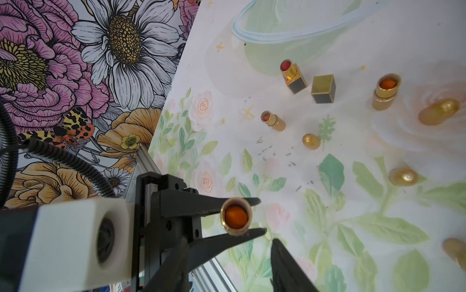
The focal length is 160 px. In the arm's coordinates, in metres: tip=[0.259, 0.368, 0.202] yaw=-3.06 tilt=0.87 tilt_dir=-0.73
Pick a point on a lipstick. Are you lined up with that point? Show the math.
Lipstick: at (236, 216)
Going straight down, the gripper lands at: (311, 202)
Offset right in the picture ≈ -0.002 m
Offset up in the picture ≈ 0.013 m, ignoring height (the point only appears below the landing spot because of the viewpoint)
Picture right, in the arm's axes = (cos(yaw), sin(yaw)) = (cos(-3.06), sin(-3.06)) = (-0.997, -0.082)
Picture up, in the arm's axes = (-sin(yaw), cos(yaw)) = (0.082, -0.997)
Move = offset right × picture right + offset up × picture up = -0.002 × (-0.997, -0.082) + 0.013 × (0.082, -0.997) = (0.003, -0.013) m
New position = tip + move = (0.259, 0.368) + (0.003, -0.013) = (0.262, 0.355) m
Distance to move = √(0.003² + (-0.013)²) = 0.013 m
Lined up (within 0.02 m)? 0.013 < 0.02, so yes
